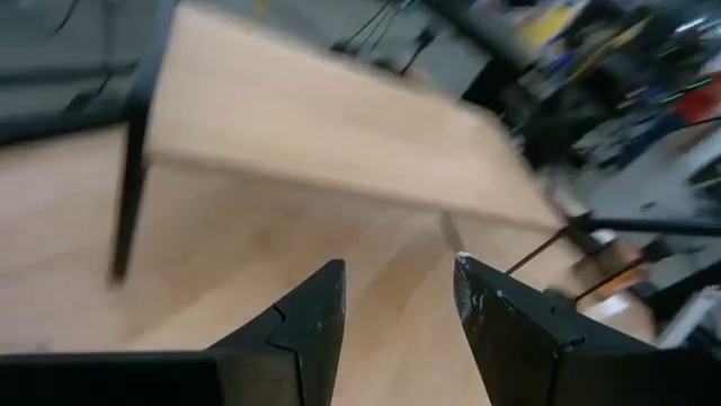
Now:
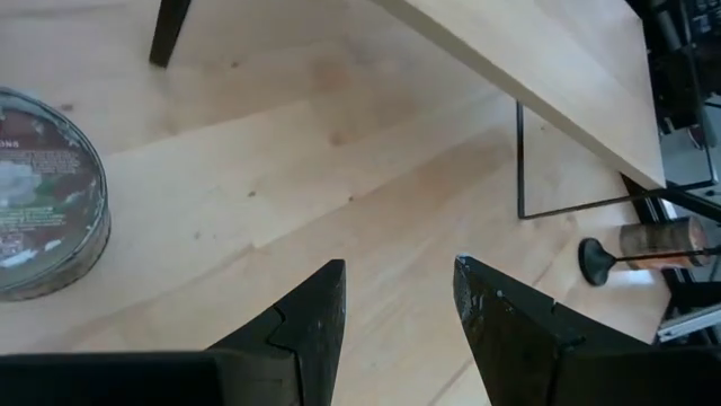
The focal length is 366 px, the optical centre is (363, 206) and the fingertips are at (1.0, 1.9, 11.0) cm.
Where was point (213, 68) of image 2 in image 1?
[167, 267]
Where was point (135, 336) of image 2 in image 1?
out of view
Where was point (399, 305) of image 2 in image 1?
out of view
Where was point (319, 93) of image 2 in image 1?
[262, 254]
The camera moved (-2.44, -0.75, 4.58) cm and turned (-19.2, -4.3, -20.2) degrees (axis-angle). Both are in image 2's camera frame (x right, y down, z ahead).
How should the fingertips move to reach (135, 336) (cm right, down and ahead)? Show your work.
In image 1: out of view, so can't triangulate
Depth ≈ 20.7 cm
Right of the camera = (x - centre x) × depth / focal length = (135 - 363) × 20.7 / 366 = -12.9 cm
Down from the camera = (y - centre y) × depth / focal length = (336 - 206) × 20.7 / 366 = 7.4 cm
From the fingertips = (right, down, depth) - fingertips = (-12.9, 7.4, 20.7) - (1.0, 1.9, 11.0) = (-13.9, 5.5, 9.7) cm
Is that point where the fingertips would close? no
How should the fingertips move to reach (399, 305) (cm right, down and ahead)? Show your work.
In image 1: out of view, so can't triangulate
Depth ≈ 31.4 cm
Right of the camera = (x - centre x) × depth / focal length = (399 - 363) × 31.4 / 366 = 3.1 cm
Down from the camera = (y - centre y) × depth / focal length = (305 - 206) × 31.4 / 366 = 8.5 cm
From the fingertips = (right, down, depth) - fingertips = (3.1, 8.5, 31.4) - (1.0, 1.9, 11.0) = (2.1, 6.6, 20.4) cm
Is that point where the fingertips would close? no
